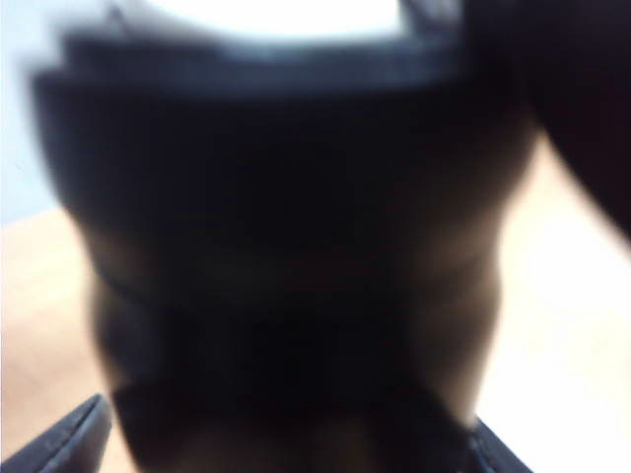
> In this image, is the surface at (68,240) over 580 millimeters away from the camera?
no
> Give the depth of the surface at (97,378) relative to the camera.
It's roughly 27 centimeters from the lens.
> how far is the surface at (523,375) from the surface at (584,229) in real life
Approximately 21 centimeters.
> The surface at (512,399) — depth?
It's about 25 centimeters away.
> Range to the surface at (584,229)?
About 41 centimeters.
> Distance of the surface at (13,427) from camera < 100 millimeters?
no
